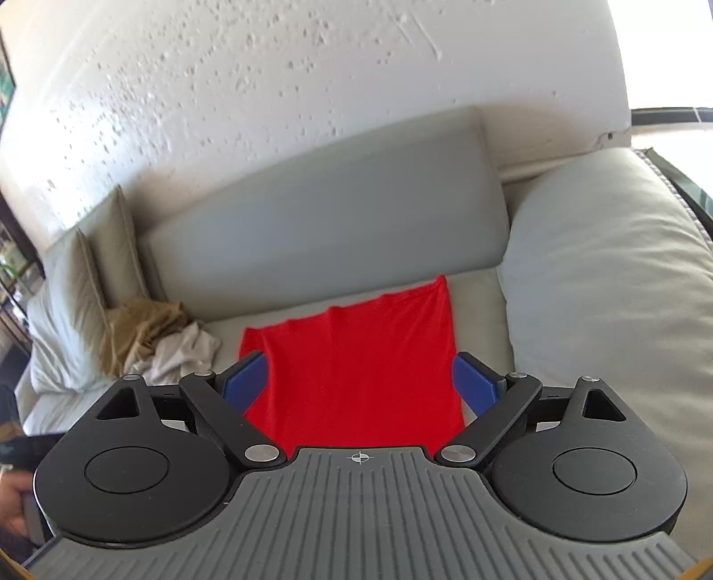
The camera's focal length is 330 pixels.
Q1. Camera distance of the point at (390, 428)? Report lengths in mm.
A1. 369

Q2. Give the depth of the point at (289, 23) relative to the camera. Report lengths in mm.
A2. 481

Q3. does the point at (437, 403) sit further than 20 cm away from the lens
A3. Yes.

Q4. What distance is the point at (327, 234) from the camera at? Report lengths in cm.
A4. 60.3

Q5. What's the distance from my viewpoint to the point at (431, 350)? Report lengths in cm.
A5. 43.3

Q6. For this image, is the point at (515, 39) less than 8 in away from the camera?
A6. No.

